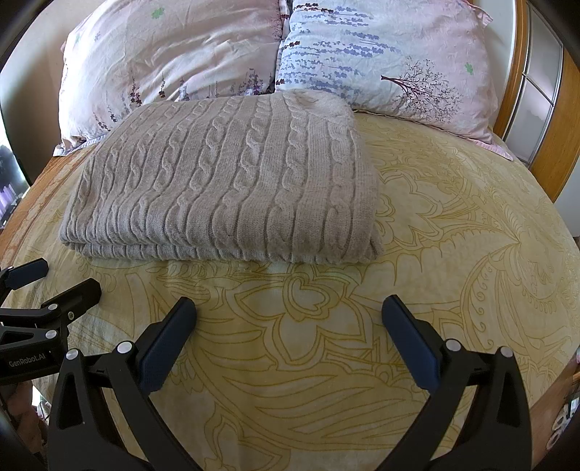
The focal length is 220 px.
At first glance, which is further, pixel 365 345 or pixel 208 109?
pixel 208 109

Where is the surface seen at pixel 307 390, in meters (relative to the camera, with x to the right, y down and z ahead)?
(0.008, 0.072, 0.086)

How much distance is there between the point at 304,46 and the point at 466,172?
0.282 metres

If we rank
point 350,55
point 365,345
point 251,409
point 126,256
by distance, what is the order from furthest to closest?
point 350,55, point 126,256, point 365,345, point 251,409

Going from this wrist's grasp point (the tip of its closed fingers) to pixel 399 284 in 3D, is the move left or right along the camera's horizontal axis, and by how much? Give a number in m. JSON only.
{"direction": "right", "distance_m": 0.065}

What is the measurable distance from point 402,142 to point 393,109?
0.081 metres

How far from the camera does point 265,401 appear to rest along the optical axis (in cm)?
8.1

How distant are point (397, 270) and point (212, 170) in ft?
0.435

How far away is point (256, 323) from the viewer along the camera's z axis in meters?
0.108

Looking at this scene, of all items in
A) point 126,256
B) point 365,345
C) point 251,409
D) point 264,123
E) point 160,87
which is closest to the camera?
point 251,409

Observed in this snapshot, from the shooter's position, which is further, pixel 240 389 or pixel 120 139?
pixel 120 139

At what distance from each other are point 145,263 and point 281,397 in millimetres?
121

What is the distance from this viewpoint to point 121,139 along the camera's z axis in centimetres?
13.8

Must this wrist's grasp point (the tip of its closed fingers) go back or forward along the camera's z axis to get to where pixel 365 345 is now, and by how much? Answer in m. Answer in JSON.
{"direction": "back", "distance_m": 0.030}

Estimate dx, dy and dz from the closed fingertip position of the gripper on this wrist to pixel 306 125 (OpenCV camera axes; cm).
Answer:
(1.1, -11.6, 1.9)

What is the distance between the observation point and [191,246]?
0.120 meters

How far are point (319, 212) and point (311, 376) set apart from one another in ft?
0.258

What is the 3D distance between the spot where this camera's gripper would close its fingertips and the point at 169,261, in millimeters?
83

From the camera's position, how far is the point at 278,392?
3.34 inches

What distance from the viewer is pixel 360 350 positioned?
98 millimetres

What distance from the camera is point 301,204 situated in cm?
10.5

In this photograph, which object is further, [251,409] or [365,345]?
[365,345]

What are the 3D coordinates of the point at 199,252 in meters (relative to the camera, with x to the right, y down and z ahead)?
(-0.054, 0.010, 0.124)

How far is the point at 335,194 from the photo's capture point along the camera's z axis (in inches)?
4.24

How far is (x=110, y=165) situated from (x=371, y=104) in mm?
328

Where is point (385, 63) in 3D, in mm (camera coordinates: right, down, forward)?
(135, -244, 223)

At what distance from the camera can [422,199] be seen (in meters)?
0.171
